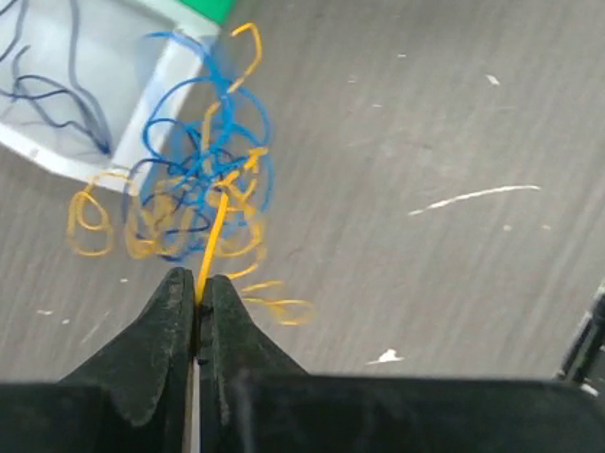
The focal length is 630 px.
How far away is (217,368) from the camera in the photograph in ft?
0.285

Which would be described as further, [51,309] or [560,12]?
[51,309]

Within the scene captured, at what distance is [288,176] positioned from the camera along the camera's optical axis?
0.423m

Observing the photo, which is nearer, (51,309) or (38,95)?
(38,95)

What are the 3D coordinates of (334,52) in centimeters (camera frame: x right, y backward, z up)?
(2.0, -41.1, 11.4)

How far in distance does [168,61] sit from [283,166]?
4.11 inches

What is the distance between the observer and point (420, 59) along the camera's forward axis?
411 mm

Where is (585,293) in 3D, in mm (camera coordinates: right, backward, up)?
(176, -428, -42)

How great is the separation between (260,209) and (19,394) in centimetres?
39.4

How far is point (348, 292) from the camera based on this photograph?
432 mm

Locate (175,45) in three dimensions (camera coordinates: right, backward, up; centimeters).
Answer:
(-7.7, -37.0, 11.1)

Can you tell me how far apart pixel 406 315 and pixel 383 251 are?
0.045 meters

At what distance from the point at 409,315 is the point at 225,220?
13.8 cm

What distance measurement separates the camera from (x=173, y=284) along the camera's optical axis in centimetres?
12.9

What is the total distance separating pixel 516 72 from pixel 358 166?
0.112 meters

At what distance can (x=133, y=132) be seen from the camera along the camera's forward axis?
1.240 ft

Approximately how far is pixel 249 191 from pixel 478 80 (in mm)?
162

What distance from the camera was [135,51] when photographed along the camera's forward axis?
0.412 meters

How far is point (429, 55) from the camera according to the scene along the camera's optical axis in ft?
1.347

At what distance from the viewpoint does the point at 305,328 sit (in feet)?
1.432

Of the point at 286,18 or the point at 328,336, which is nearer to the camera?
the point at 286,18
